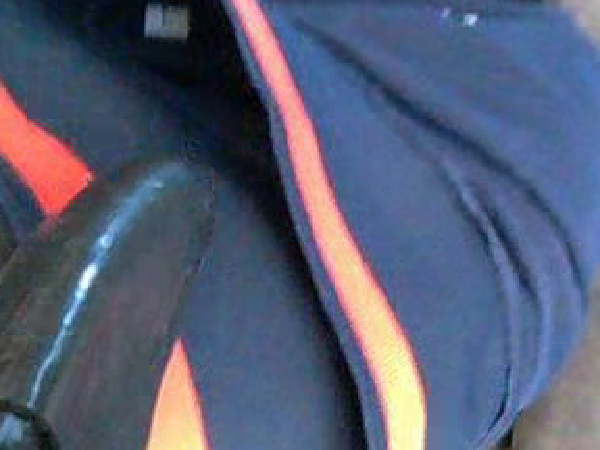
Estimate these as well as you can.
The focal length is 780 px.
viewer distance to point (262, 310) ... 12.4 cm
viewer distance to point (231, 445) ... 11.8 cm
viewer distance to point (529, 250) ... 18.7 cm
viewer distance to point (25, 399) ... 6.1 cm
viewer distance to point (591, 420) ... 69.5 cm
viewer distance to point (25, 324) ... 6.5 cm
estimated depth of point (252, 318) ... 12.2 cm
